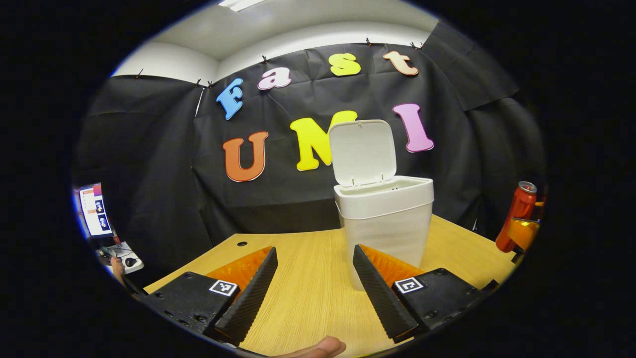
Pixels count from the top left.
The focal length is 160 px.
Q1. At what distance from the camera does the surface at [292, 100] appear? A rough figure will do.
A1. About 76 centimeters

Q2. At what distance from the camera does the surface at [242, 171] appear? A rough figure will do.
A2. About 80 centimeters

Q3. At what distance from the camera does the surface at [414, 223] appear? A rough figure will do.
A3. About 24 centimeters

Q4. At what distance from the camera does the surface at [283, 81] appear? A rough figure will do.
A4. About 77 centimeters

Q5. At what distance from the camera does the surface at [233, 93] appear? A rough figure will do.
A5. About 79 centimeters

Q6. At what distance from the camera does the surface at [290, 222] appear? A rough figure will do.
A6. About 75 centimeters

